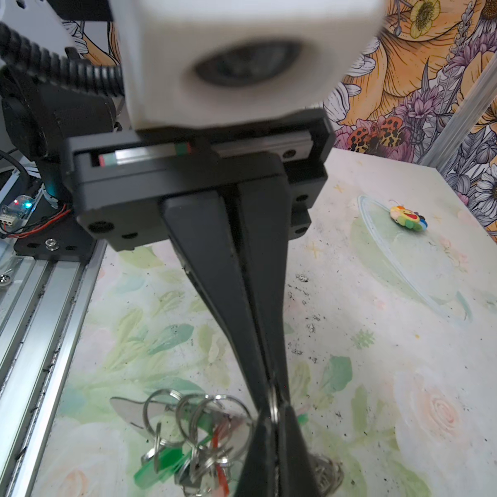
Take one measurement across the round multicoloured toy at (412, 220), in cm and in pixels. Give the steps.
True size ~ 7.2 cm
Opposite edges: (390, 209), (426, 228)
Size in the image = sqrt((426 - 390)**2 + (228 - 209)**2) = 41 px
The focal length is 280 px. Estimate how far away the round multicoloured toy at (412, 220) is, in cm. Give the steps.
Distance from the camera = focal length * true size / size in the image = 280 * 7.2 / 41 = 49.2 cm
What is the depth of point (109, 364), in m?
0.26
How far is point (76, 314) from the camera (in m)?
0.28
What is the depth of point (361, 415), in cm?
29.0
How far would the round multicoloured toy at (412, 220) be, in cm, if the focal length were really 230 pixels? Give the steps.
Distance from the camera = focal length * true size / size in the image = 230 * 7.2 / 41 = 40.4 cm
